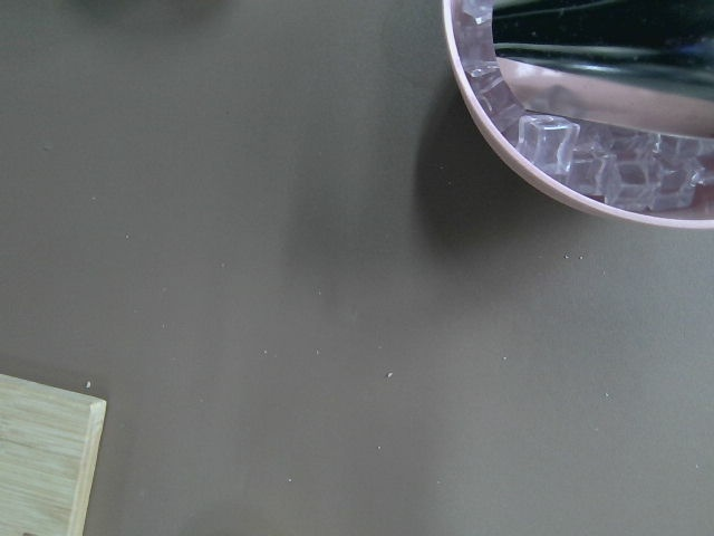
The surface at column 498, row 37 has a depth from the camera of 23.0 cm.
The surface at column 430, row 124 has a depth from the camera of 31.9 cm.
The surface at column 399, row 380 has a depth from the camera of 31.1 cm.
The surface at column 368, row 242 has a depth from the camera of 31.9 cm.
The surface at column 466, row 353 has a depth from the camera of 30.8 cm.
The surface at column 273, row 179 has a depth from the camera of 32.9 cm.
